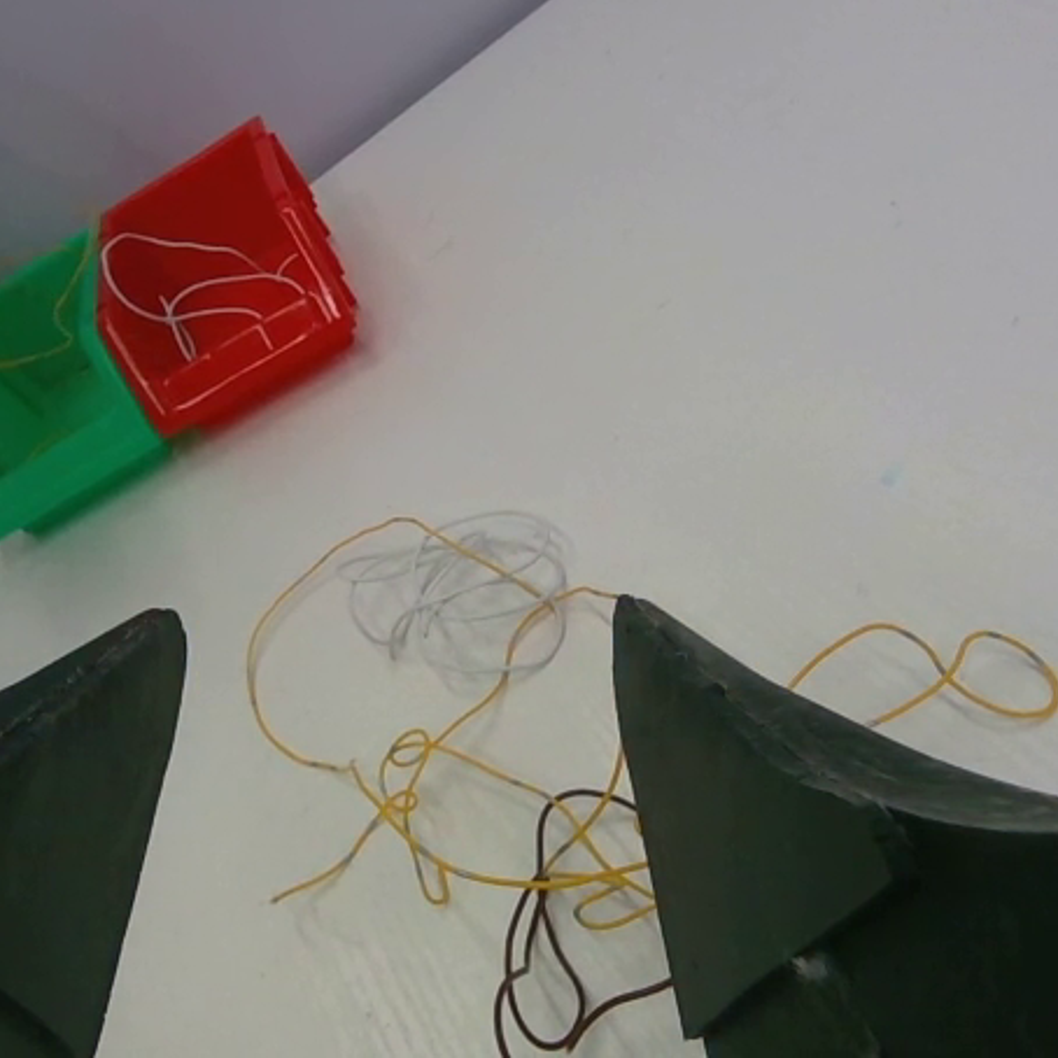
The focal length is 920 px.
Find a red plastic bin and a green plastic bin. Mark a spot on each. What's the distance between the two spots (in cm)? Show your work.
Red plastic bin: pixel (224, 241), depth ≈ 59.2 cm
Green plastic bin: pixel (38, 418), depth ≈ 59.5 cm
Difference across the image ≈ 16.7 cm
Depth difference = 59.5 − 59.2 = 0.3 cm
Straight-line distance = √(difference across the image² + depth difference²) = √(16.7² + 0.3²) = 16.7 cm
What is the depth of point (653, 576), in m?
0.321
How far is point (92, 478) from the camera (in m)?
0.492
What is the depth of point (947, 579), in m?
0.274
